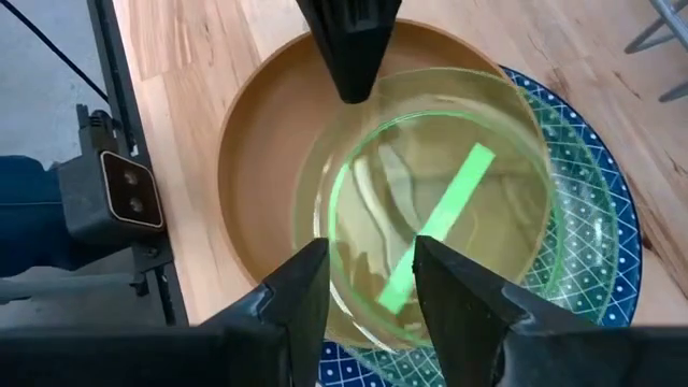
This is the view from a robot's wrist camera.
Which way in the onboard image, up or down, gets the tool pointing at the tan plate at (287, 102)?
[a] down [b] up
[b] up
To get the tool pointing straight at the blue-patterned plate at (596, 286), which way do I go and by how much?
[a] 12.8 cm right, 6.0 cm down [b] 12.8 cm left, 6.0 cm up [c] 12.8 cm right, 6.0 cm up [d] 12.8 cm left, 6.0 cm down
[a] 12.8 cm right, 6.0 cm down
can u tell if the tan plate at (287, 102) is left or right of gripper
[a] left [b] right
[a] left
